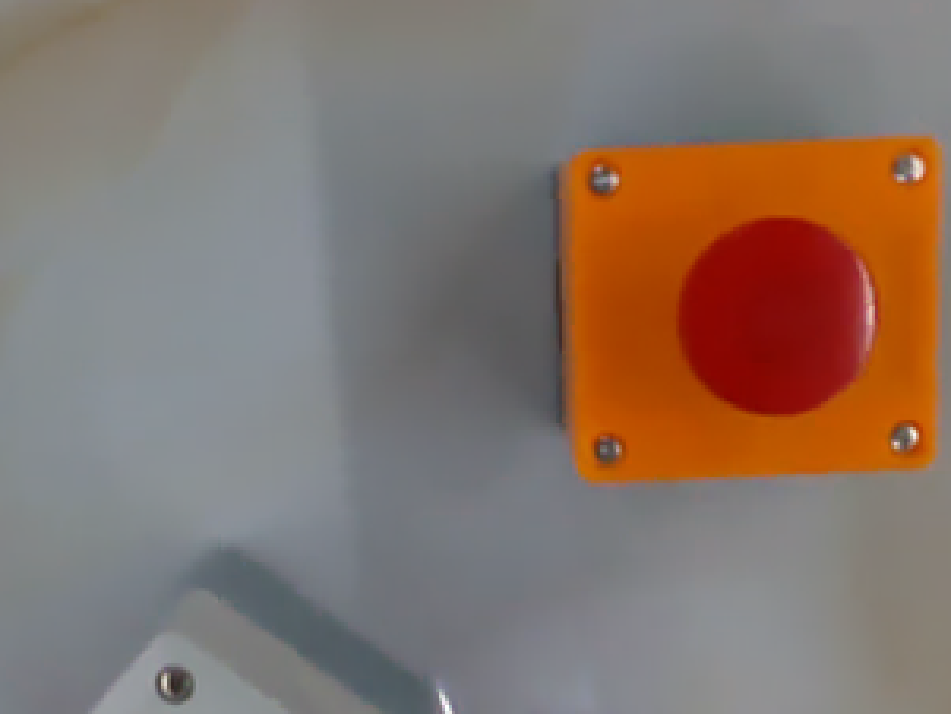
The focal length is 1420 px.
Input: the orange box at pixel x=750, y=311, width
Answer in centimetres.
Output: ~7.9 centimetres.
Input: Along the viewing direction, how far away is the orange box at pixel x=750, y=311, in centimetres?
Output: ~28.5 centimetres.
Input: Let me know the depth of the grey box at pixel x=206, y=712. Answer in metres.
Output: ~0.305 metres.
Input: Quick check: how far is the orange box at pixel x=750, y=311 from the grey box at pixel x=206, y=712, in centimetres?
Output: ~14.2 centimetres.
